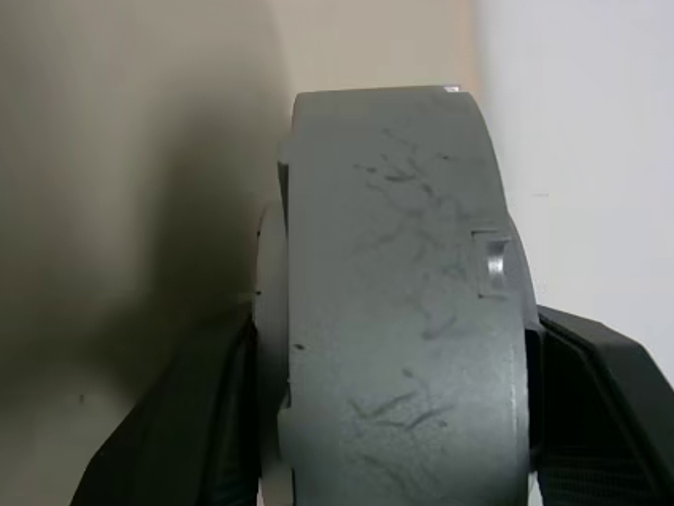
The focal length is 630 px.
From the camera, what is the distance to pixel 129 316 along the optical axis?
0.099 m

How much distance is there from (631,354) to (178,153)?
81mm

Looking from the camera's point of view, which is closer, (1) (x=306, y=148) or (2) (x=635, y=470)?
(2) (x=635, y=470)

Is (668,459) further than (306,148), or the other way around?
(306,148)

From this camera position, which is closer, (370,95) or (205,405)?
(205,405)

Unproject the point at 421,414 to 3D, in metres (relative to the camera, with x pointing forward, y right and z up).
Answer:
(0.069, 0.009, -0.018)

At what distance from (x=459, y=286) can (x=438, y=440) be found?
0.018 m

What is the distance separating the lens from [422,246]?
77mm

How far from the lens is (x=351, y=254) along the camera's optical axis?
0.076 m

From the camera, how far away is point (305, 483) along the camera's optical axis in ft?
0.236

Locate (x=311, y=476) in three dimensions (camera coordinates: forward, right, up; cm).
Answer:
(7.2, -0.3, -2.6)

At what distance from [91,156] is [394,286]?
0.052m

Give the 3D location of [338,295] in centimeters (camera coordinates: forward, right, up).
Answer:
(7.3, 0.0, -0.5)

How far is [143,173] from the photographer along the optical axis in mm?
105

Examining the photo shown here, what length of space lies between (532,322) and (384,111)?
1.44 inches

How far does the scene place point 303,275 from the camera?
0.074 meters

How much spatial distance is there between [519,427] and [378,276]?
2.4cm

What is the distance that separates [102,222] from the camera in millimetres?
96

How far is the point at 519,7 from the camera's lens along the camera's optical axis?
17.21 inches

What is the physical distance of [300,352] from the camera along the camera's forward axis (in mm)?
71

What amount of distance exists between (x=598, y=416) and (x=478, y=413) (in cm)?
1.5
